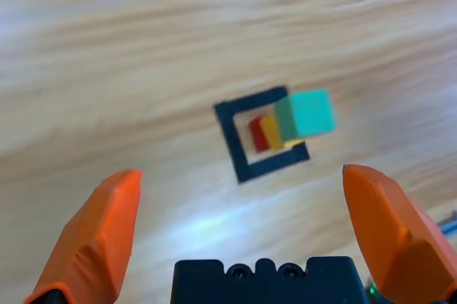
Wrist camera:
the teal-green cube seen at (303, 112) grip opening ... 57 mm
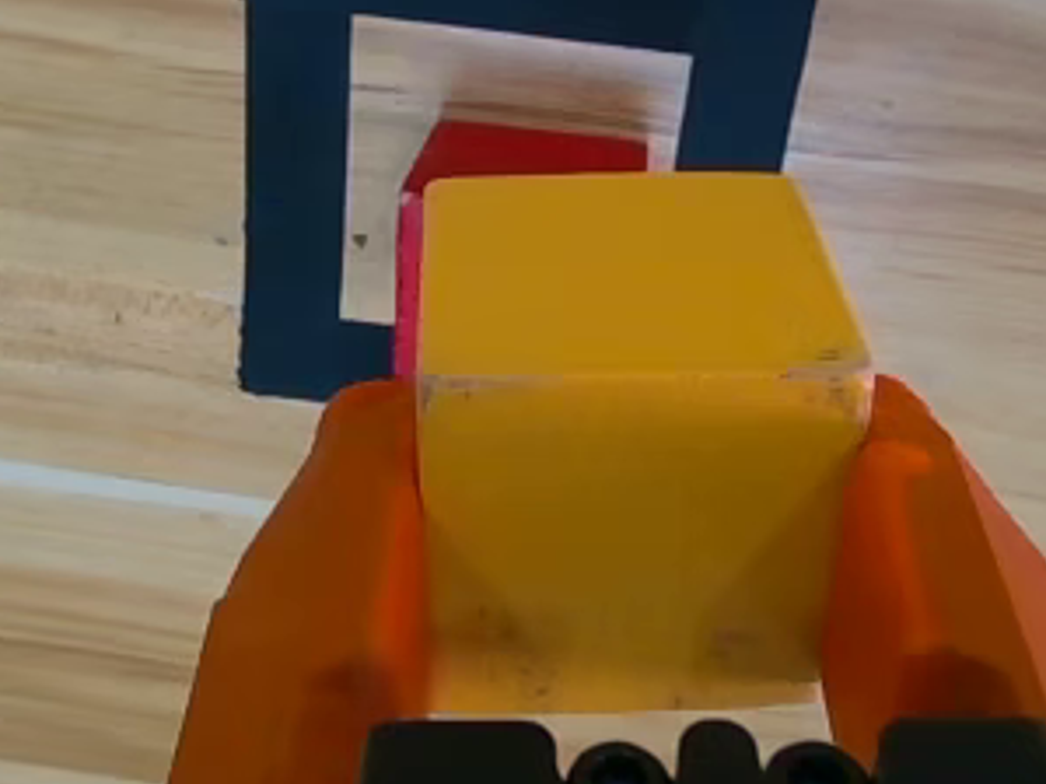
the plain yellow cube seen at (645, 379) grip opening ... 41 mm
